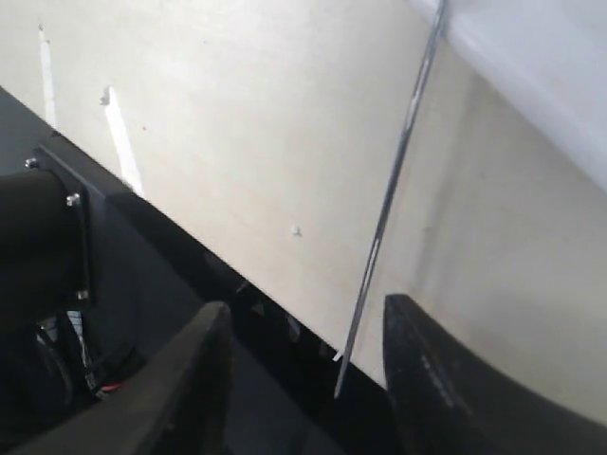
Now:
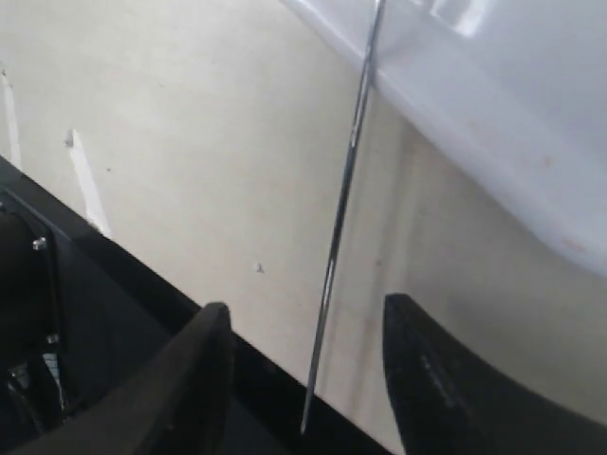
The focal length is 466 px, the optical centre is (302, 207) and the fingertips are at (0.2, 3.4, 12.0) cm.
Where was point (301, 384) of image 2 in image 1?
[335, 351]
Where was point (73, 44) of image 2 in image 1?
out of view
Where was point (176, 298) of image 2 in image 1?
[208, 259]
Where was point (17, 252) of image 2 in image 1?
[49, 207]
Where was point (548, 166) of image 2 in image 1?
out of view
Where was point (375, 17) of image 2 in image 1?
out of view
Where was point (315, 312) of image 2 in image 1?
[356, 279]
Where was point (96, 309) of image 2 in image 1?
[126, 267]
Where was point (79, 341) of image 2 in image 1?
[108, 298]
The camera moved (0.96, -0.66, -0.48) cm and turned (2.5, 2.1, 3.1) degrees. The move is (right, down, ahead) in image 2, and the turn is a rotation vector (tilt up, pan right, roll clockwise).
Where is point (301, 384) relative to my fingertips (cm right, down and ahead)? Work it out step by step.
Same point in image 1: (335, 351)
Lens distortion: small
Without the rotation = (335, 351) rotated by (-2.5, -2.1, -3.1) degrees = (327, 372)
Disparity in x = 327 - 301 = 26 px
Pixels from centre = 327 - 302 = 25 px
Depth = (focal length * move right - pixels from centre * move ahead) / disparity = (466 * 0.96 - 25 * (-0.48)) / 26 = (447.36 - (-12)) / 26 = 459.36 / 26 = 17.7 cm
Right of the camera = (x - centre x) * depth / focal length = (301 - 302) * 17.7 / 466 = 0.0 cm
Down from the camera = (y - centre y) * depth / focal length = (384 - 207) * 17.7 / 466 = 6.7 cm
From the fingertips = (right, down, depth) - fingertips = (0.0, 6.7, 17.7) - (0.2, 3.4, 12.0) = (-0.2, 3.3, 5.7) cm
Between the fingers? no
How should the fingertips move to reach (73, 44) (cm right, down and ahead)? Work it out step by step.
Same point in image 1: out of view, so can't triangulate
Depth by eye: about 25.7 cm
Right of the camera: about -12.5 cm
Down from the camera: about -8.9 cm
From the fingertips = (right, down, depth) - fingertips = (-12.5, -8.9, 25.7) - (0.2, 3.4, 12.0) = (-12.7, -12.3, 13.7) cm
Between the fingers? no
